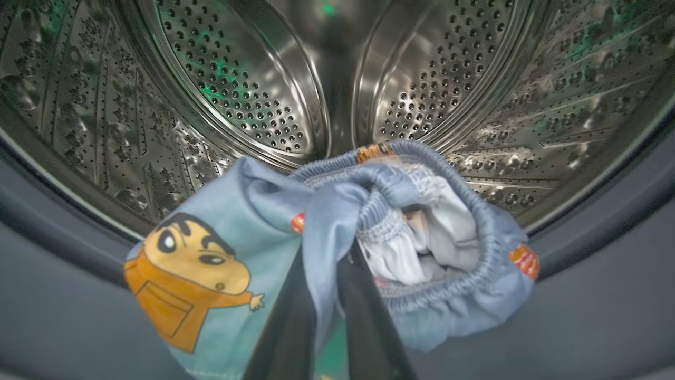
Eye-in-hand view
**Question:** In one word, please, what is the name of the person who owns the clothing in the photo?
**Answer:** Unknown

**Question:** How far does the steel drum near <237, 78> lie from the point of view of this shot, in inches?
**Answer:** 15.8

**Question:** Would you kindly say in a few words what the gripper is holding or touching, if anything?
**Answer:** A light blue printed garment

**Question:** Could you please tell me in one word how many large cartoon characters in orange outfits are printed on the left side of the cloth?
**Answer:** One

